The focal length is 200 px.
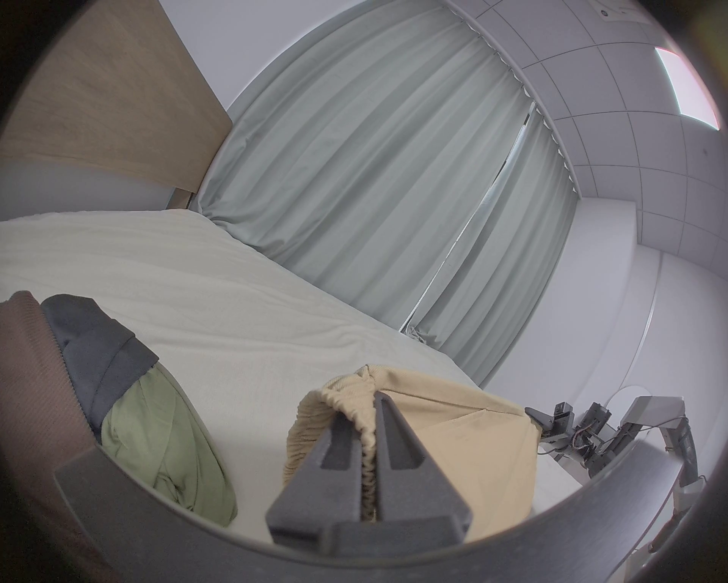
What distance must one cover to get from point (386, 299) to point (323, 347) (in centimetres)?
78.7

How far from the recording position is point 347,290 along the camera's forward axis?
113.6cm

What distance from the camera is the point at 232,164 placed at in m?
0.738

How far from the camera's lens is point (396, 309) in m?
1.261

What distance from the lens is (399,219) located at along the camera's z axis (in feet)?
3.503

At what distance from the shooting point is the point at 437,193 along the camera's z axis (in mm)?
1077

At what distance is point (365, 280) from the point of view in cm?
114.4

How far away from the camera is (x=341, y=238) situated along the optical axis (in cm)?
102.5

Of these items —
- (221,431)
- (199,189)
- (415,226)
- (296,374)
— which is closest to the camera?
(221,431)

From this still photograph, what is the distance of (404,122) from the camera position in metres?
0.904

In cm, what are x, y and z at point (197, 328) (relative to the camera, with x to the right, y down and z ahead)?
(-26.1, 5.8, 24.9)

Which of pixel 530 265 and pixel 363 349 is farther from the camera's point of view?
pixel 530 265

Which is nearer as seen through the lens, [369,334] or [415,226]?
[369,334]

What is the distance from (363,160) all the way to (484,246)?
38.82 inches

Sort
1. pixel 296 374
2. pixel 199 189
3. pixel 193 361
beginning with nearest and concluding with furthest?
pixel 193 361
pixel 296 374
pixel 199 189

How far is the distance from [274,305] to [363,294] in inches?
27.84

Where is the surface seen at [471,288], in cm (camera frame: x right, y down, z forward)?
(78.9, -2.6, 133.6)

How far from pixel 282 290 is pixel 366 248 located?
563mm

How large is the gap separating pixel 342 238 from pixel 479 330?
4.548ft

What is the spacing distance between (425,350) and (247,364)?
3.785 feet

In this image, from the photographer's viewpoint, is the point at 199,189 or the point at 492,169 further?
the point at 492,169

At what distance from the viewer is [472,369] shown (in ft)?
5.306

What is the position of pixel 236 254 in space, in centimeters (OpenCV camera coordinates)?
(-48.0, -13.9, 65.7)
